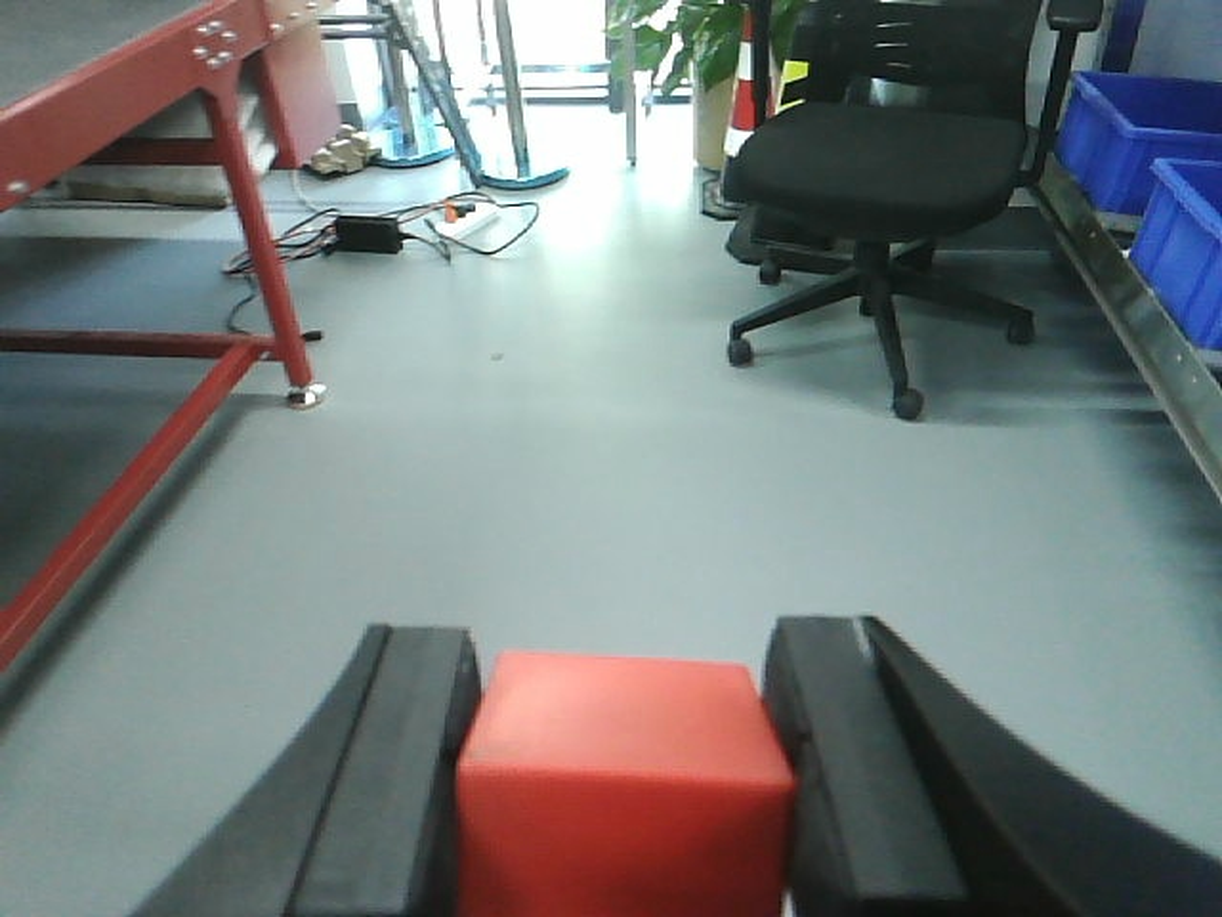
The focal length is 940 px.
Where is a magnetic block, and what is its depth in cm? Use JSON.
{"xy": [625, 784], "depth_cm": 8.8}
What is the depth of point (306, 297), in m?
2.345
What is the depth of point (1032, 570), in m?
1.467
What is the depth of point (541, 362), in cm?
203.3
